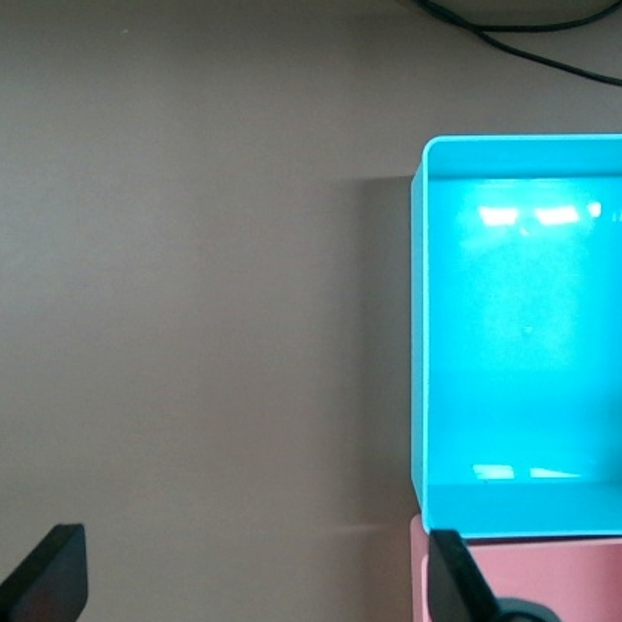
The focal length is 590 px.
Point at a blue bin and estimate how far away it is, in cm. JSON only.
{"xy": [573, 252], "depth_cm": 55.5}
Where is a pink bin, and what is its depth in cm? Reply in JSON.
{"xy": [609, 589], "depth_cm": 57.1}
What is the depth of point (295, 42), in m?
0.544
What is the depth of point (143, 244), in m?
0.558
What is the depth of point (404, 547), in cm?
57.5
